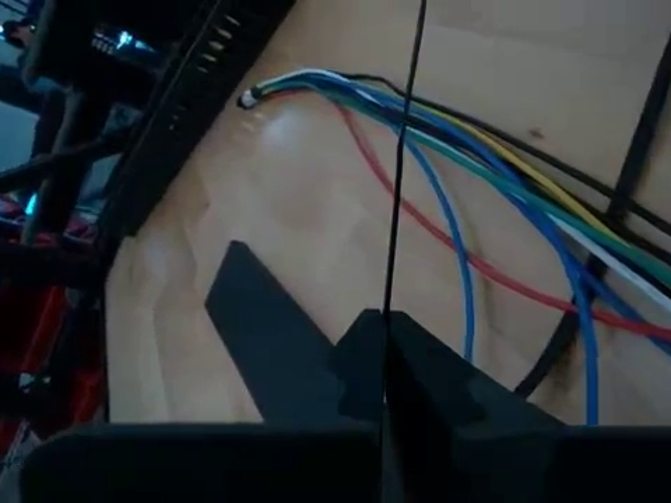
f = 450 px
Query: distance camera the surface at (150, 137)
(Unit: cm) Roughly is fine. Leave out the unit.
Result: 46
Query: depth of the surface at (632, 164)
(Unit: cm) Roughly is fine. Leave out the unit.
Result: 13
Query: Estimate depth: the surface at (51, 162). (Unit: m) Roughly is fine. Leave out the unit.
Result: 0.56
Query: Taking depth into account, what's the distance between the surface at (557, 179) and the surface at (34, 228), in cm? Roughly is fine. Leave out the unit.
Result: 106
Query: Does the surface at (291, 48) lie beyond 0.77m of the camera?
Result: no
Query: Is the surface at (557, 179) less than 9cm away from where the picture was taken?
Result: no
